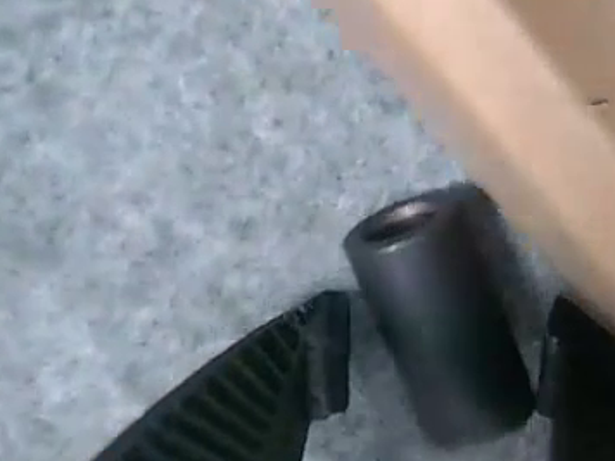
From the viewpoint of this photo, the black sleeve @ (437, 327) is 11.1 cm away.
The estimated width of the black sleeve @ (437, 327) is 1.9 cm.
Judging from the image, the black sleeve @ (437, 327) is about 3.7 cm long.
